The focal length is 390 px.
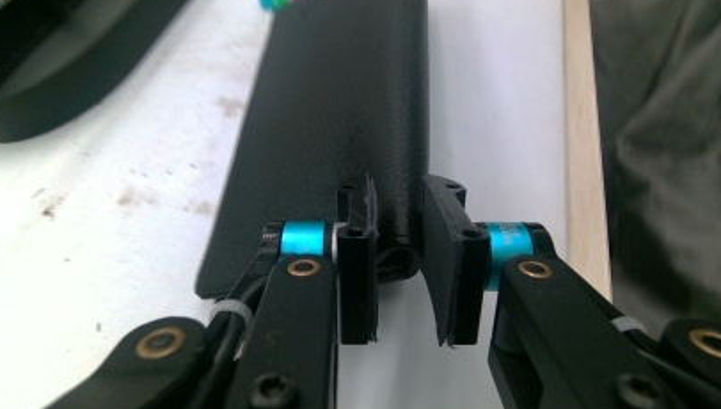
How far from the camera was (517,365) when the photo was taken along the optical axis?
0.243 ft

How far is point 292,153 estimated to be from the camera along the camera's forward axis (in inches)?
6.32

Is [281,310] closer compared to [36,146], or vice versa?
[281,310]

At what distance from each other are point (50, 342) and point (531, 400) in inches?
7.67

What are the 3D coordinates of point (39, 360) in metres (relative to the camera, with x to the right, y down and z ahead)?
(-0.136, 0.066, 0.164)

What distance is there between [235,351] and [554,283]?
0.183ft

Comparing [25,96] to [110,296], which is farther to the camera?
[25,96]

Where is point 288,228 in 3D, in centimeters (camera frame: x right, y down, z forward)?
(-1.7, 0.6, 9.1)

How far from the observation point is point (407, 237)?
10.3 centimetres

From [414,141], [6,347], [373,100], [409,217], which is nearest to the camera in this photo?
[409,217]

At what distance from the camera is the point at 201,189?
0.195 m

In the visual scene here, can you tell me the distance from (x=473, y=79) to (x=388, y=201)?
0.358 feet

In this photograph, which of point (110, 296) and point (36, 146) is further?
point (36, 146)

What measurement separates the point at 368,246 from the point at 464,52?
0.518 feet

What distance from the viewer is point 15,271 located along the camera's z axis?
0.645ft

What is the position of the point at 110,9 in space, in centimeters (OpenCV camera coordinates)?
(-22.3, -17.4, 34.4)

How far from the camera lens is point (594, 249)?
135mm

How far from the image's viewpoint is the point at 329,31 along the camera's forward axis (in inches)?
7.60

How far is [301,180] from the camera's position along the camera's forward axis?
0.146 metres

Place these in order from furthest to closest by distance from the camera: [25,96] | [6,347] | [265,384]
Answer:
[25,96]
[6,347]
[265,384]

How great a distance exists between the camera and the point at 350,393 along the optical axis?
0.127m

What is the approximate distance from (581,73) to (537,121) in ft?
0.120

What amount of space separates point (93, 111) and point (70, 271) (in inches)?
4.98
